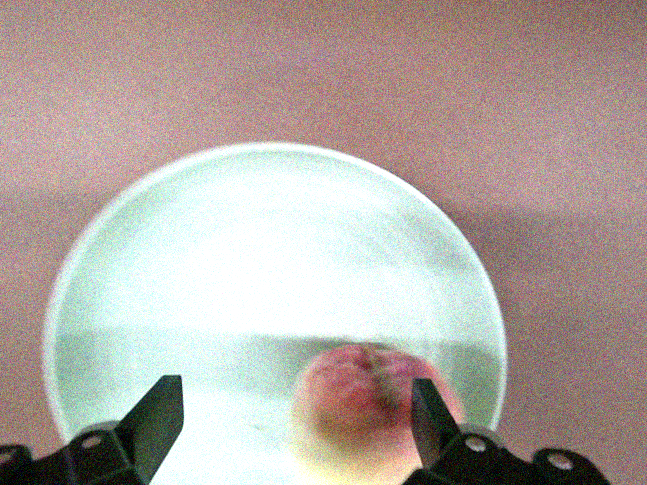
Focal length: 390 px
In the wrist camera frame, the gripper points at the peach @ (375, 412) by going down.
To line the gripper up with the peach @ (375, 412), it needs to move 3.2 centimeters to the right.
